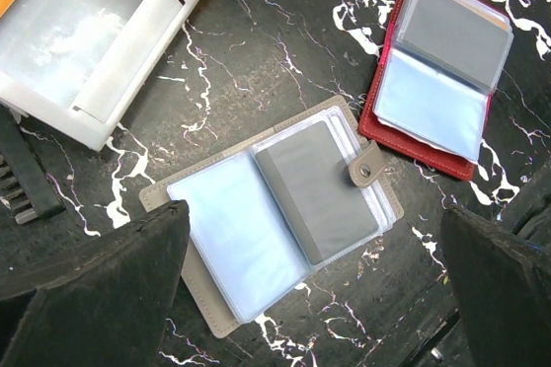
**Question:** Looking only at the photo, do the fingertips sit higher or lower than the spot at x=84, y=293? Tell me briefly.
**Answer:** The fingertips are higher in the photo.

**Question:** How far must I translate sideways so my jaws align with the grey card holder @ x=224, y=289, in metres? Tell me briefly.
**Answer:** 0.054 m left, more or less.

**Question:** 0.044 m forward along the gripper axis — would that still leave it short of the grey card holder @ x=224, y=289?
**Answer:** no

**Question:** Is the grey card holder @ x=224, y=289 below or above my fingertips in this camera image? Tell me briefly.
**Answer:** The grey card holder @ x=224, y=289 appears below the fingertips in the camera image.

